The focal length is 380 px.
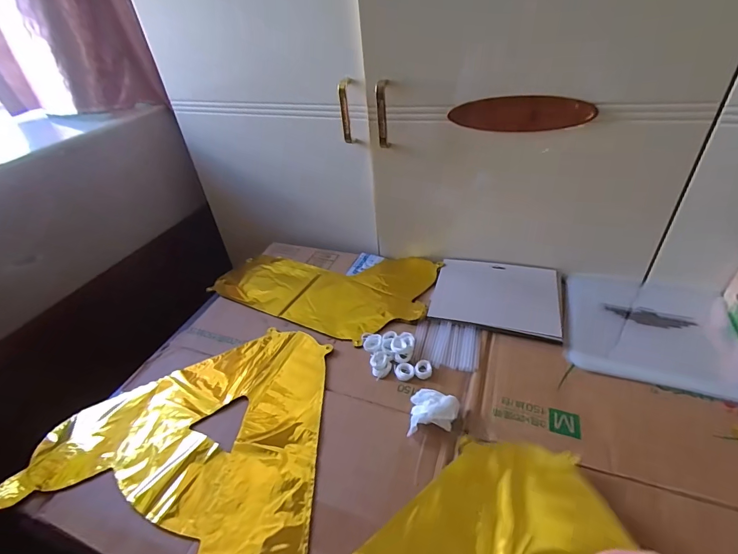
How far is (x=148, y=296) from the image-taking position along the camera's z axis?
0.983m

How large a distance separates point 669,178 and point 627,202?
0.198 feet

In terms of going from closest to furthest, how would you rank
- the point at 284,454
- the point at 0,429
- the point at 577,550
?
the point at 577,550 < the point at 284,454 < the point at 0,429

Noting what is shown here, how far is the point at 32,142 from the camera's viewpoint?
3.427 feet

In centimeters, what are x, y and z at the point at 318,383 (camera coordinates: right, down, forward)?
(-7.0, 14.8, 52.9)

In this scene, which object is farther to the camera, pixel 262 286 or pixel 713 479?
pixel 262 286

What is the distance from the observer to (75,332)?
2.819ft

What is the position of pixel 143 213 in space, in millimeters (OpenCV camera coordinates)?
(-652, -183, 1087)

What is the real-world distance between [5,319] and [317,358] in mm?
700

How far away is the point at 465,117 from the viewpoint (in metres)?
0.566

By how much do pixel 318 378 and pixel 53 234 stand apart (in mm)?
644

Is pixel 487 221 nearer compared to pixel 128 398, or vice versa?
pixel 128 398

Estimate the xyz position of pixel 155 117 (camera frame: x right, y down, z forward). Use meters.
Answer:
(-0.576, -0.431, 1.008)

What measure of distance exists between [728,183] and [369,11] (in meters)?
0.561

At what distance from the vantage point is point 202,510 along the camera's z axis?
0.420m

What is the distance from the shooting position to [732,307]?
0.576m

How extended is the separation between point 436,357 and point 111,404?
1.540 ft

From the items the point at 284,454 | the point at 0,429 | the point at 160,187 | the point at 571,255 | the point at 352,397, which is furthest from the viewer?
the point at 160,187

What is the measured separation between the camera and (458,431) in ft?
1.520

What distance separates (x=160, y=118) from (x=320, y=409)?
0.959 metres

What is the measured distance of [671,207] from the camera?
1.934ft

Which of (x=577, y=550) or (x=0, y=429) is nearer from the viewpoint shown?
(x=577, y=550)

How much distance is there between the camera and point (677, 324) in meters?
0.577
